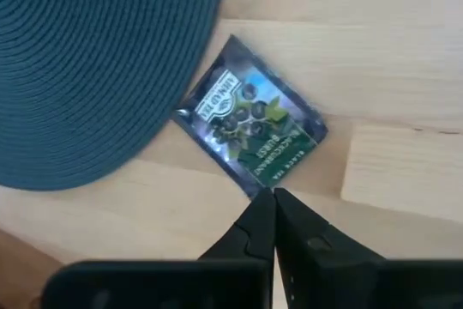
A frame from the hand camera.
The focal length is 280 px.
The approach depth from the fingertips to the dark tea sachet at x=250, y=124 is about 5.9 centimetres.
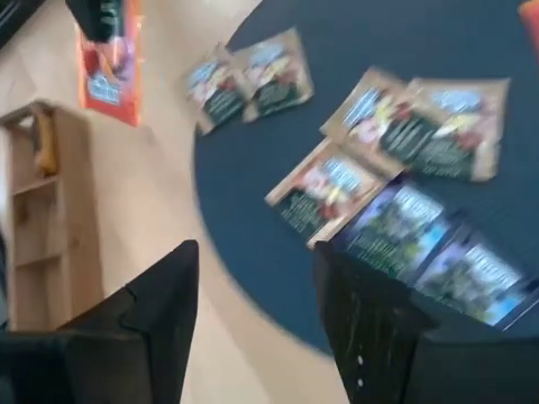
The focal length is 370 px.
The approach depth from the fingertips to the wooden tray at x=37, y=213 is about 28.0 centimetres.
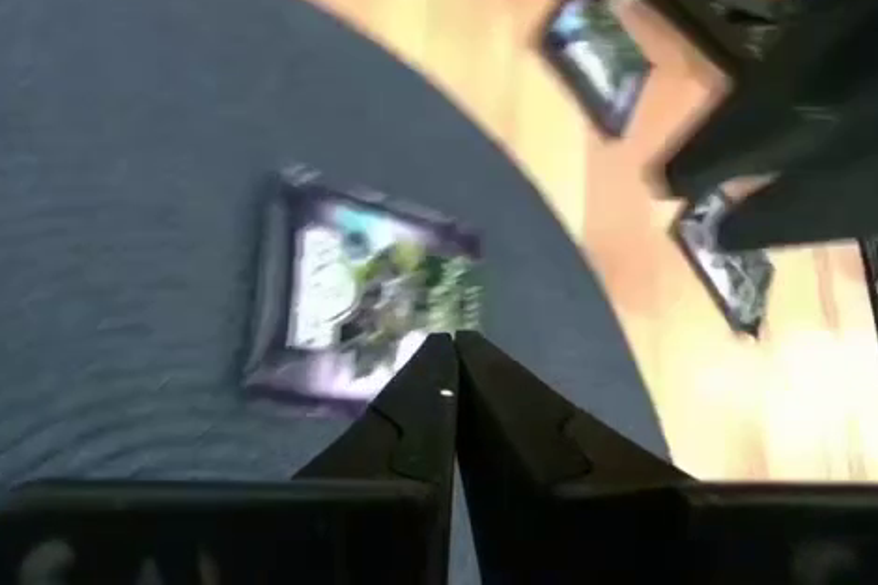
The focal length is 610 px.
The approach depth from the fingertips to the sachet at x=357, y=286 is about 6.6 centimetres.
